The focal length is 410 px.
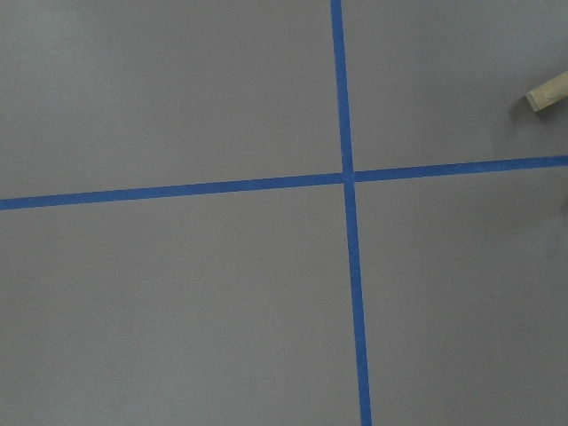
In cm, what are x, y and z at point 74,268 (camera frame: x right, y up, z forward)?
(-20.1, -5.2, 39.7)

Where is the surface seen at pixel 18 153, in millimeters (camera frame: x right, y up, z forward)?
(-257, 60, 398)

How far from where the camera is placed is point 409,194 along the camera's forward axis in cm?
38.8

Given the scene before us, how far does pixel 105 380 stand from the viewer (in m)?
0.397

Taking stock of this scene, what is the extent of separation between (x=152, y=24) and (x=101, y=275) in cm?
24.6

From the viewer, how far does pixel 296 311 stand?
39.1 cm

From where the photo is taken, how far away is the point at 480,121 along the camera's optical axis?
1.266 feet

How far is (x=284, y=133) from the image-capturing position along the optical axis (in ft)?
1.282

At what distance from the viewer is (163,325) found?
39.5 cm

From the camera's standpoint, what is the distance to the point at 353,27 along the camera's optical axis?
1.273ft

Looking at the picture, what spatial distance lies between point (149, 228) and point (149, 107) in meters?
0.116

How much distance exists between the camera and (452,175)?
1.270 ft

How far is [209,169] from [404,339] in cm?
24.6

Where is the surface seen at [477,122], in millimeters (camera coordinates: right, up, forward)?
(181, 87, 386)

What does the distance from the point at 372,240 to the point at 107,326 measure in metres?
0.266

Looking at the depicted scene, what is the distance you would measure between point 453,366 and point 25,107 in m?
0.479

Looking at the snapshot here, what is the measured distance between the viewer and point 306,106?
39.0cm

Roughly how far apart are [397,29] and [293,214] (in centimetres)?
19.9
